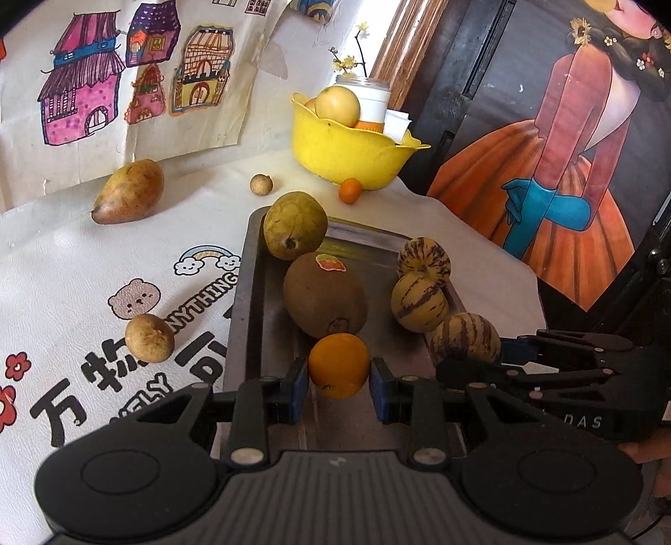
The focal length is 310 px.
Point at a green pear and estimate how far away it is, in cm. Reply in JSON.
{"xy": [295, 231], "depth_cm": 23.2}
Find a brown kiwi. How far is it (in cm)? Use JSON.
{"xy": [325, 296], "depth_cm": 18.6}
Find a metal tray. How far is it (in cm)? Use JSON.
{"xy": [252, 268], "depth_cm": 22.0}
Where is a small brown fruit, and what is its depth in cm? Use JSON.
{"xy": [261, 185], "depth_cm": 32.8}
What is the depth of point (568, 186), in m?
0.573
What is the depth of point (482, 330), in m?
0.178
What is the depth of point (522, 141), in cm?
57.6
